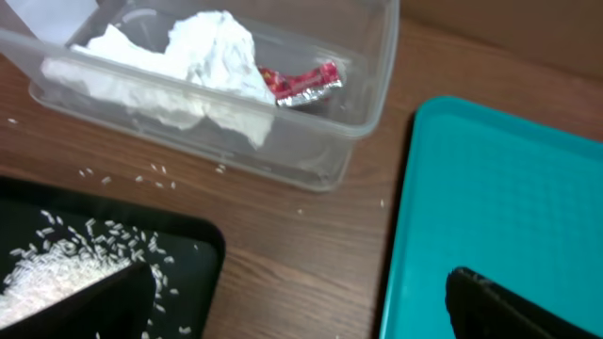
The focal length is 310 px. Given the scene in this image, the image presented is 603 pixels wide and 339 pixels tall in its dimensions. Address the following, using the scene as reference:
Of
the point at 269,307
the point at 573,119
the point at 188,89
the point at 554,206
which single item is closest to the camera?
the point at 188,89

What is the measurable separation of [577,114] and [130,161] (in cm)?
53.9

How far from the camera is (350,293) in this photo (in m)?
0.26

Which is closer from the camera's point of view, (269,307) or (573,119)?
(269,307)

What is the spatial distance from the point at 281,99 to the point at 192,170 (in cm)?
11.1

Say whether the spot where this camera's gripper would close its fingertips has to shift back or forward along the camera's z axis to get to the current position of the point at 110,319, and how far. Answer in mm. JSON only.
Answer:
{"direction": "back", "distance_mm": 21}

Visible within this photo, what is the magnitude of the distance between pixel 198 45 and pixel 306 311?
0.969 ft

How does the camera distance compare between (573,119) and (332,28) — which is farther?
(573,119)

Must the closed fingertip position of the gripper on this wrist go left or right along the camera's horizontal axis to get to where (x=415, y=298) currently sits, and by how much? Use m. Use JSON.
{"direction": "right", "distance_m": 0.100}

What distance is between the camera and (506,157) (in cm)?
34.7

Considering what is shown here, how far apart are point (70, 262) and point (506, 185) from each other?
16.55 inches

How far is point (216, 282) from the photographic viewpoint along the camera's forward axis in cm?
24.9

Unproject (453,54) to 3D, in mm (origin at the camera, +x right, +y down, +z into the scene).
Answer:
(209, -161, 418)

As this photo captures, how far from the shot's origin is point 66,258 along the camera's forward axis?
242 mm

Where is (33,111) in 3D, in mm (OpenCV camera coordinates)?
(-265, -58, 298)

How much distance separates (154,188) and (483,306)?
0.897 feet

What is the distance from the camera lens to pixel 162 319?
0.23 m

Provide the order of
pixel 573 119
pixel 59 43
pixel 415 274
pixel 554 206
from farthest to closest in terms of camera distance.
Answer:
pixel 573 119 > pixel 554 206 > pixel 59 43 > pixel 415 274

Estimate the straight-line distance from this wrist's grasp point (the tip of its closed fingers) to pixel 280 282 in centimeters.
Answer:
17.6

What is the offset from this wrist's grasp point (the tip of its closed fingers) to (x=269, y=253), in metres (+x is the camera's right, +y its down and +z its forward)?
(-0.027, 0.039, 0.173)

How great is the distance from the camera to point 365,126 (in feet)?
0.69

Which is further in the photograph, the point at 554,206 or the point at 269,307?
the point at 554,206

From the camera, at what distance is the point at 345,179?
0.31 metres

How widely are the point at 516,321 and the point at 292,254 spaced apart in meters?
0.22

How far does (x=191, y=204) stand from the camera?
0.914ft

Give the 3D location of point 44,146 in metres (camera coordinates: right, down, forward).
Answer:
(-0.242, -0.023, 0.284)

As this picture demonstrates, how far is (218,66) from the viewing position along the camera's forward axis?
304 millimetres
